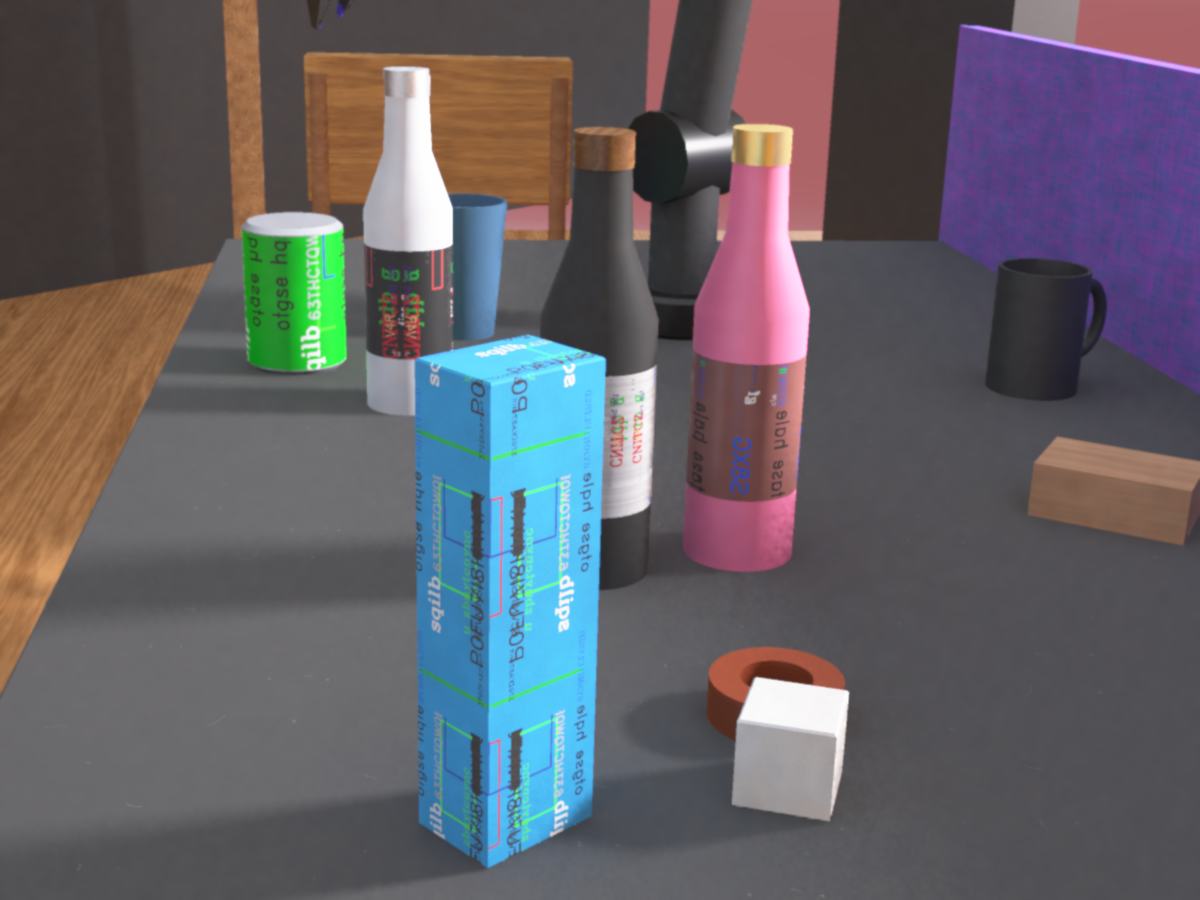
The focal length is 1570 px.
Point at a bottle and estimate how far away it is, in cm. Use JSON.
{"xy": [406, 249], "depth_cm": 104.5}
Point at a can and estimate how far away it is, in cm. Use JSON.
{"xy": [294, 293], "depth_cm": 114.3}
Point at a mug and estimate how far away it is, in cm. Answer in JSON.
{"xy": [1042, 327], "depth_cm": 114.2}
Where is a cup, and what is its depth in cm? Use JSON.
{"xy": [476, 263], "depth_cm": 125.2}
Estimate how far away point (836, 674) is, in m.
0.69
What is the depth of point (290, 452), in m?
1.00
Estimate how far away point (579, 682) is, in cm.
58.0
